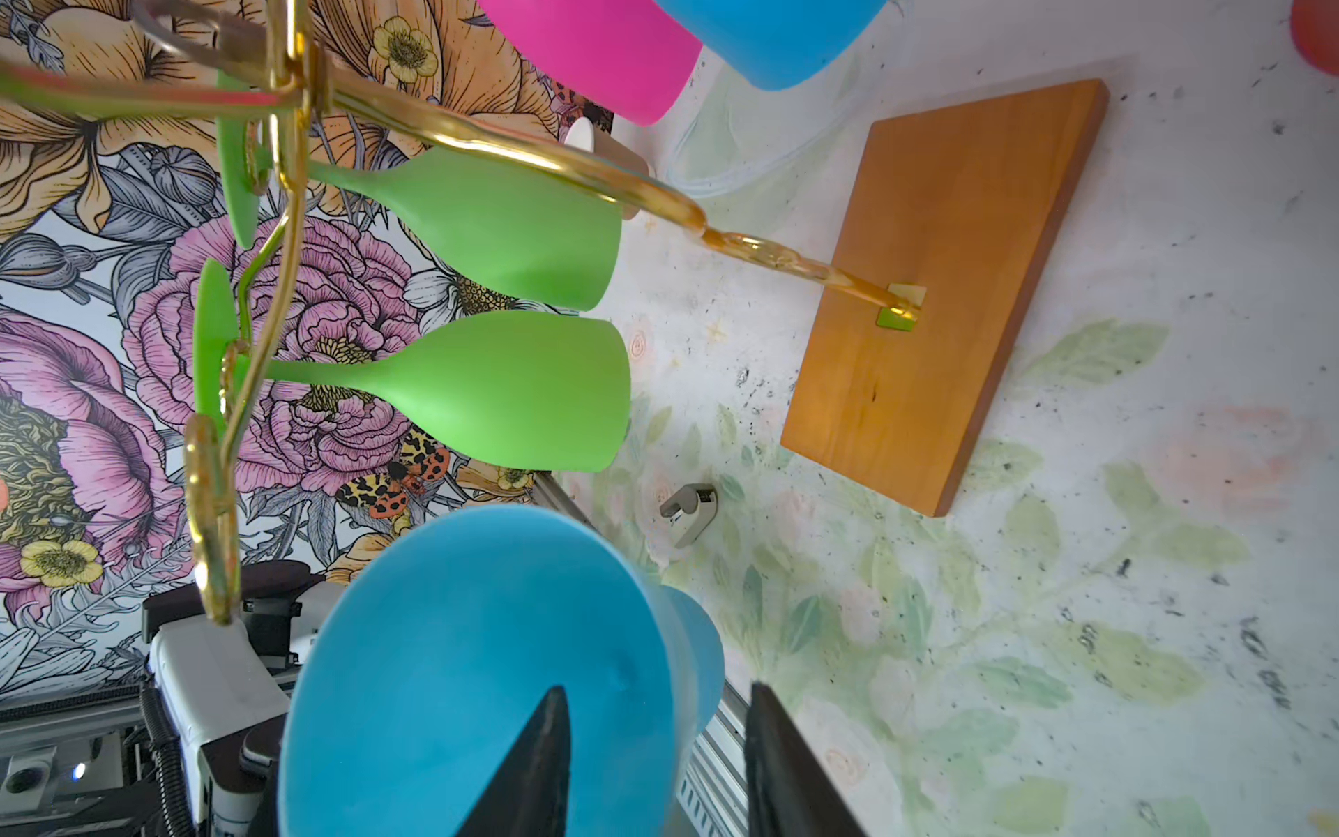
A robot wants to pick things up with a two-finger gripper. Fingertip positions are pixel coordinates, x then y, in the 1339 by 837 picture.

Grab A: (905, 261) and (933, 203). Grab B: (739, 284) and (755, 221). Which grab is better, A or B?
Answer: B

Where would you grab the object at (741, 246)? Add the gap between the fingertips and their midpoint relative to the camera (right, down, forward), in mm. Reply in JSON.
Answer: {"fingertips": [[756, 289], [778, 213]], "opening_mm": 34, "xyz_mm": [54, -87, 229]}

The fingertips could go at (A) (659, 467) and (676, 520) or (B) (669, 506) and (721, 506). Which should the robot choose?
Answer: B

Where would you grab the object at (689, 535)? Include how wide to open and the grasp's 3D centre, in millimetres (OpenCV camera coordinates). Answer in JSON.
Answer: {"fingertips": [[684, 469], [712, 554]], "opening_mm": 85, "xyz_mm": [40, 62, 457]}

